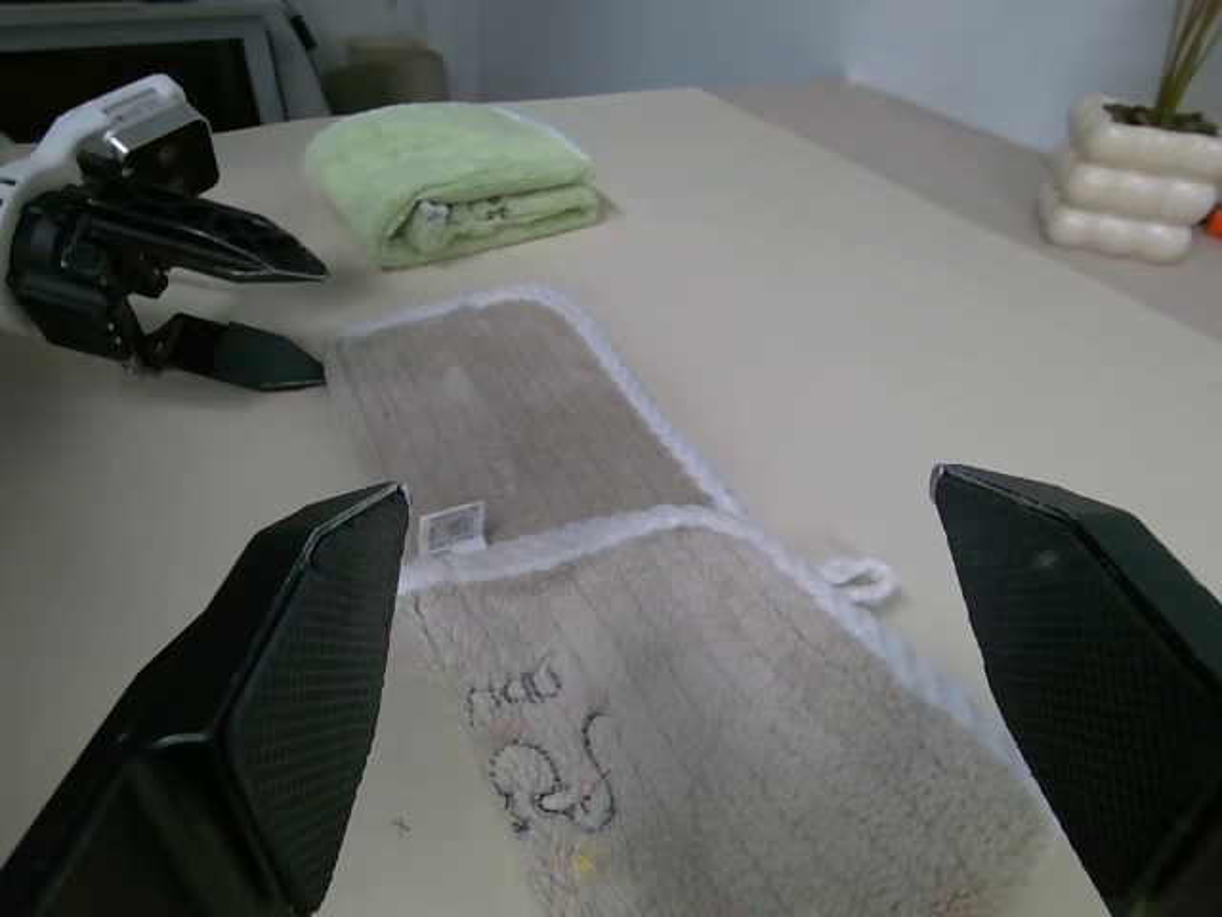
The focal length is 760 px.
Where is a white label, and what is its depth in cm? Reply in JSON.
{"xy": [449, 530], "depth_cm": 27.2}
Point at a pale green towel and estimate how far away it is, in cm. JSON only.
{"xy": [463, 176], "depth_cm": 42.8}
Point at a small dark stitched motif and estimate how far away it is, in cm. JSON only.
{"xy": [545, 774], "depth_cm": 20.5}
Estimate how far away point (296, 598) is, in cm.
6.7
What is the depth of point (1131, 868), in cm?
6.5
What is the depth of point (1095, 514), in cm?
7.5
